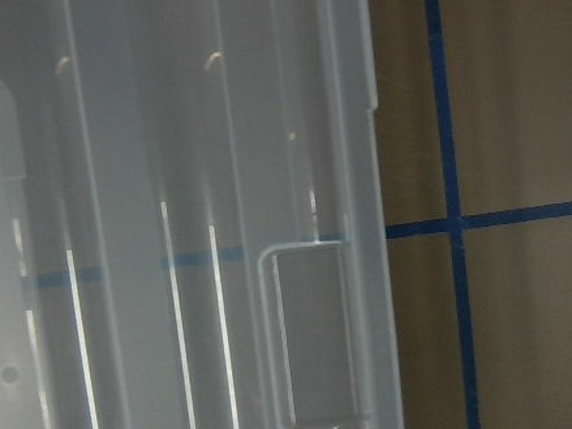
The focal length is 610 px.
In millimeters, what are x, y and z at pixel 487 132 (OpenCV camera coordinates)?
(146, -59, 439)

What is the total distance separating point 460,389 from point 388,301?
22.8cm

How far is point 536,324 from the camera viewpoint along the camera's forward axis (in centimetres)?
45.2

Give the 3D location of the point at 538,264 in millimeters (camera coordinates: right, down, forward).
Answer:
(188, 37, 448)

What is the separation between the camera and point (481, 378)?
0.455 meters

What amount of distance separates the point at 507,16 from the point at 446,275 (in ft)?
0.625

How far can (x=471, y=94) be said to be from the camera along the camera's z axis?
0.437m

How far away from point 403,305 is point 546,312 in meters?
0.108

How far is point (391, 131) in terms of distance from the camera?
0.439 m

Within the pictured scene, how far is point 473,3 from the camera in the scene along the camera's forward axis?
1.415ft

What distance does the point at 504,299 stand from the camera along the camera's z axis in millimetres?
450

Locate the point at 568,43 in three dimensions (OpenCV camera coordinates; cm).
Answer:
(20.2, -12.2, 43.3)

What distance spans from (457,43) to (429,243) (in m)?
0.144

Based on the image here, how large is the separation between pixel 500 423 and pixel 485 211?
0.163 metres

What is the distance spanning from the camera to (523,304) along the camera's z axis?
17.73 inches

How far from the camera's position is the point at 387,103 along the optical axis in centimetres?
43.8

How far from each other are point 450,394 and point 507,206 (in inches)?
5.83

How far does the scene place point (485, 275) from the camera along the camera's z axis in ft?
1.471
